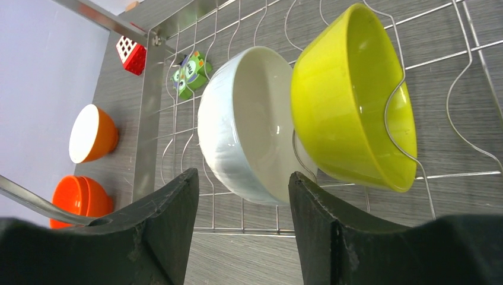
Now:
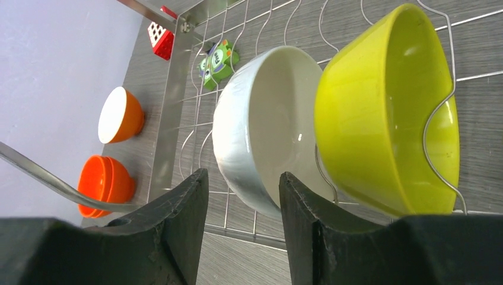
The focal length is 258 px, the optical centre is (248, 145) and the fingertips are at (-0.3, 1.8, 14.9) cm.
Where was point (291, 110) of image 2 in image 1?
[267, 106]
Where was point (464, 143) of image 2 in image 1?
[419, 124]
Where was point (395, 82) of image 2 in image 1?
[355, 73]
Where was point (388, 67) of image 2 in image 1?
[349, 58]
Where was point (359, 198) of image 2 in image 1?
[338, 173]
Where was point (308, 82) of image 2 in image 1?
[281, 79]
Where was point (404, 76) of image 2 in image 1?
[363, 67]
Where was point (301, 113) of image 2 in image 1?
[276, 111]
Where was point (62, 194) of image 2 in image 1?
[40, 211]
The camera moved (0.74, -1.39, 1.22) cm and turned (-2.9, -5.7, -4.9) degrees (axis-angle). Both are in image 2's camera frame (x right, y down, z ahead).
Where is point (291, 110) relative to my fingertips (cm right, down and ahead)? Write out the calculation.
In image 1: (267, 106)
Lens distortion: small
Corrected for the turn = (267, 106) rotated by (2.9, 5.7, 4.9) degrees = (297, 95)
Disparity in y = 95 − 110 = -15 px
Pixels from centre = 95 − 145 = -50 px
Depth = (focal length × move down − pixels from centre × move ahead) / disparity = (258 × (-1.39) − (-50) × 1.22) / (-15) = (-358.62 − (-61)) / (-15) = -297.62 / (-15) = 19.8 cm
Right of the camera = (x − centre x) × depth / focal length = (291 − 248) × 19.8 / 258 = 3.3 cm
Down from the camera = (y − centre y) × depth / focal length = (110 − 145) × 19.8 / 258 = -2.7 cm
Offset = (right, down, depth) − fingertips = (3.3, -2.7, 19.8) − (-0.3, 1.8, 14.9) = (3.6, -4.5, 4.9) cm
Between the fingers? no
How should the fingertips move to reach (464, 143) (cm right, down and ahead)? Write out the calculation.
In image 1: (419, 124)
Lens distortion: small
Corrected for the turn = (419, 124) rotated by (2.9, 5.7, 4.9) degrees = (461, 126)
Disparity in y = 126 − 143 = -17 px
Pixels from centre = 126 − 145 = -19 px
Depth = (focal length × move down − pixels from centre × move ahead) / disparity = (258 × (-1.39) − (-19) × 1.22) / (-17) = (-358.62 − (-23.18)) / (-17) = -335.44 / (-17) = 19.7 cm
Right of the camera ≈ 16.8 cm
Down from the camera ≈ -0.2 cm
Offset = (right, down, depth) − fingertips = (16.8, -0.2, 19.7) − (-0.3, 1.8, 14.9) = (17.1, -2.0, 4.8) cm
Between the fingers? no
